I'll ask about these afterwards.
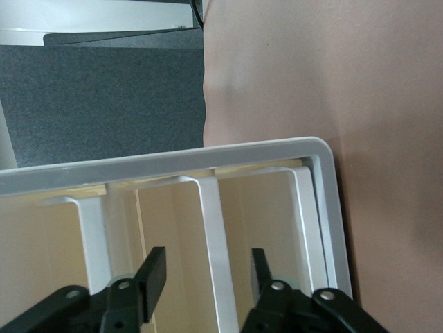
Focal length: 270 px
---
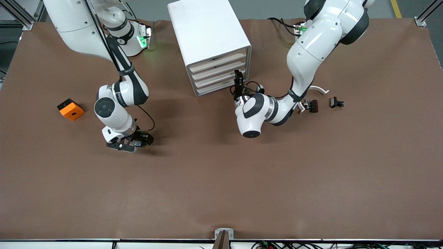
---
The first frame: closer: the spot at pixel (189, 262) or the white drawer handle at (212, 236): white drawer handle at (212, 236)
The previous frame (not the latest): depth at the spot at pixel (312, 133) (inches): 8.2
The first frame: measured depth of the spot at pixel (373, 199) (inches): 6.2
